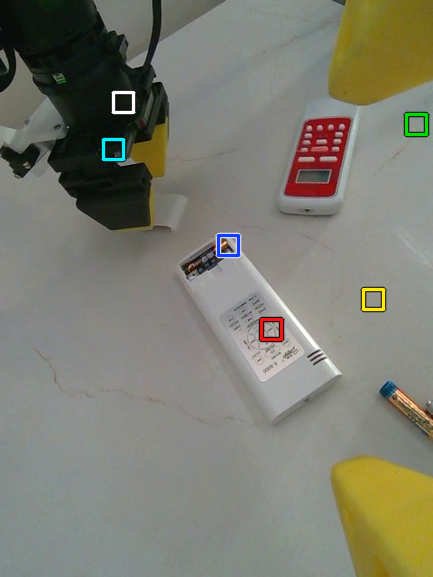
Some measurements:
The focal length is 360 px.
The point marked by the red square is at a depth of 24.6 cm.
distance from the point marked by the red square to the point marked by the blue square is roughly 8.6 cm
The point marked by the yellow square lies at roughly 25.0 cm from the camera.
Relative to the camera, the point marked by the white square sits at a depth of 24.2 cm.
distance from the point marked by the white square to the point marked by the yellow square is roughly 22.1 cm
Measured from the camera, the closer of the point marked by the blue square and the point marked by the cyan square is the point marked by the cyan square.
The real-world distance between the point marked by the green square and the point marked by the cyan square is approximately 26.1 cm.
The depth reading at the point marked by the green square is 31.0 cm.
